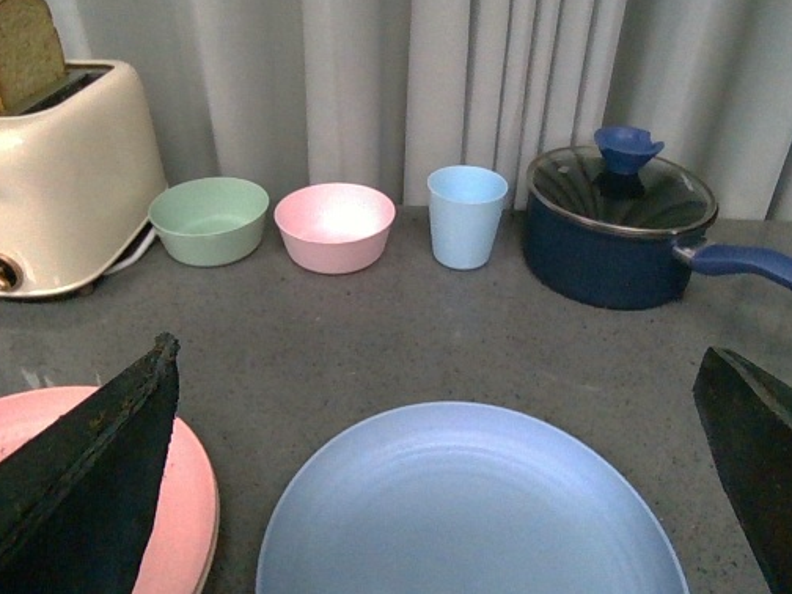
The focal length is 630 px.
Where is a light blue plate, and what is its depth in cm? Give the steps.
Pixel: (434, 498)
Opposite edges: (282, 498), (640, 498)
Size in the image = 640 - 282 = 358 px
True size ≈ 20.8 cm
Distance = focal length * true size / size in the image = 630 * 20.8 / 358 = 36.6 cm
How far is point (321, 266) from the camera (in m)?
0.596
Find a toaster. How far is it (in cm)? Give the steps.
Pixel: (43, 189)
Opposite edges: (23, 111), (86, 290)
Size in the image = sqrt((86 - 23)^2 + (290 - 111)^2) = 190 px
True size ≈ 16.2 cm
Distance = focal length * true size / size in the image = 630 * 16.2 / 190 = 53.7 cm
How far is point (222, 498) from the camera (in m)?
0.391
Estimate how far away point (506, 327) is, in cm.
53.9
